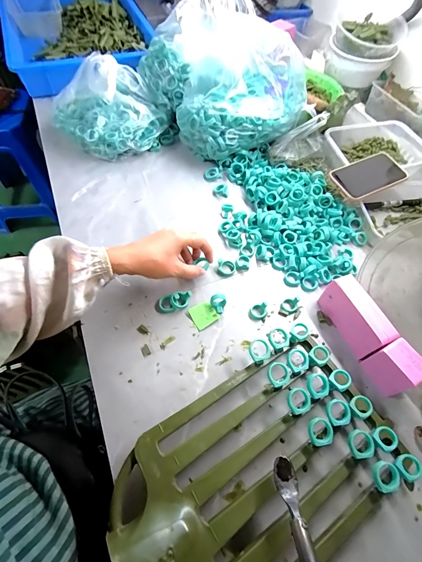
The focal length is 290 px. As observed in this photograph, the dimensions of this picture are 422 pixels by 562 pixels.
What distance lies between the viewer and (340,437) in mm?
382

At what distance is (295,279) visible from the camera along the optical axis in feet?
1.625

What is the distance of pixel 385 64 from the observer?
0.734 metres

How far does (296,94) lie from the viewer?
58.9 centimetres

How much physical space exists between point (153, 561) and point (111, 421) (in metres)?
0.154

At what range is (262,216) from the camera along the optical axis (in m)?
0.541

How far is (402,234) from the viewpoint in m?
0.382

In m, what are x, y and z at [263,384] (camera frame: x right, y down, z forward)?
(0.074, 0.146, 0.409)

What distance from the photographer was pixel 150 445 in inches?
12.58

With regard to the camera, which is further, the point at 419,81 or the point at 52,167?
the point at 419,81

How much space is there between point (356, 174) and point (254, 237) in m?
0.236

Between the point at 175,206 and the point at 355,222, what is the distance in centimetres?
35.4

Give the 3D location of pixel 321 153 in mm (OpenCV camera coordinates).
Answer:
(246, -284, 647)

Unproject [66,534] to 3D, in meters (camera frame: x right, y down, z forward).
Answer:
(-0.153, 0.269, 0.309)

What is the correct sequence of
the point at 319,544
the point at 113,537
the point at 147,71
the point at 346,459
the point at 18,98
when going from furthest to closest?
the point at 18,98, the point at 147,71, the point at 346,459, the point at 319,544, the point at 113,537

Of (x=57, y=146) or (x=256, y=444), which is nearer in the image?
(x=256, y=444)

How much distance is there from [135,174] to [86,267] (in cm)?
33.7

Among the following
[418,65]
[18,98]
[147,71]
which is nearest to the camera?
[147,71]

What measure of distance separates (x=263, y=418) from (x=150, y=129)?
593mm

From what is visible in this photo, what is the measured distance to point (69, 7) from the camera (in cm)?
89.0

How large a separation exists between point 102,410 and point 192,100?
1.909ft

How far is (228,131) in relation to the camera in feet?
1.868

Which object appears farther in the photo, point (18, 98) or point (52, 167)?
point (18, 98)
